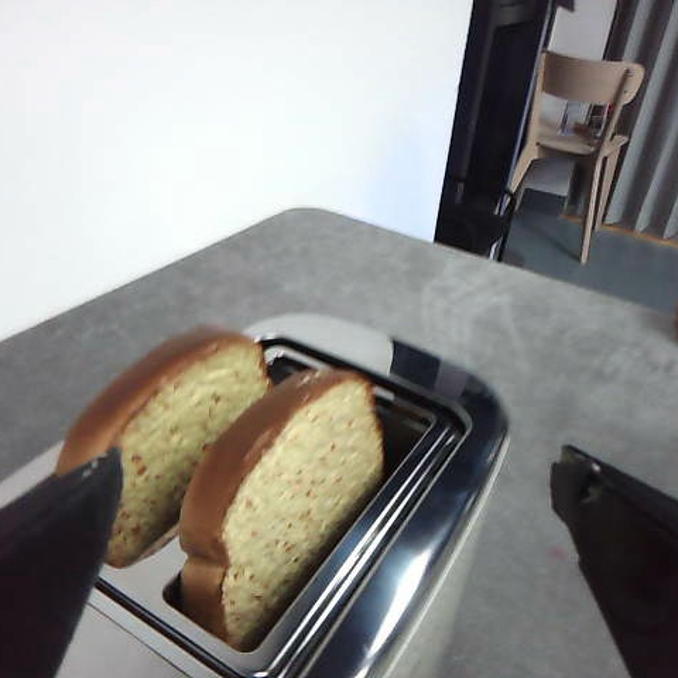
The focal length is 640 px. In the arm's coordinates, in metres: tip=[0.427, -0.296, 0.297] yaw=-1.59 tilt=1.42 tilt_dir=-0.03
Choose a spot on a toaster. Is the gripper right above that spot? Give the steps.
Toaster: at (444, 425)
Going straight down, the gripper lands: below the picture
Offset right in the picture: about 0.052 m
Offset up in the picture: about 0.135 m
Picture right, in the arm's axes = (cos(yaw), sin(yaw)) = (cos(-1.59), sin(-1.59)) = (-0.019, -1.000)
Picture up, in the arm's axes = (-sin(yaw), cos(yaw)) = (1.000, -0.019)
Move = offset right * picture right + offset up * picture up = 0.052 * (-0.019, -1.000) + 0.135 * (1.000, -0.019) = (0.134, -0.055) m
New position = tip + move = (0.427, -0.296) + (0.134, -0.055) = (0.561, -0.351) m
Length of the move = sqrt(0.134^2 + (-0.055)^2) = 0.145 m
Lined up (within 0.02 m)? 0.145 >= 0.02, so no
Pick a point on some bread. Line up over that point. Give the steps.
Bread: at (295, 496)
Going straight down, the gripper lands: below the picture
Offset right in the picture: about -0.012 m
Offset up in the picture: about 0.072 m
Picture right, in the arm's axes = (cos(yaw), sin(yaw)) = (cos(-1.59), sin(-1.59)) = (-0.019, -1.000)
Picture up, in the arm's axes = (-sin(yaw), cos(yaw)) = (1.000, -0.019)
Move = offset right * picture right + offset up * picture up = -0.012 * (-0.019, -1.000) + 0.072 * (1.000, -0.019) = (0.072, 0.011) m
New position = tip + move = (0.427, -0.296) + (0.072, 0.011) = (0.499, -0.285) m
Length of the move = sqrt(0.072^2 + 0.011^2) = 0.073 m
Lined up to begin with (within 0.02 m)? 0.073 >= 0.02, so no
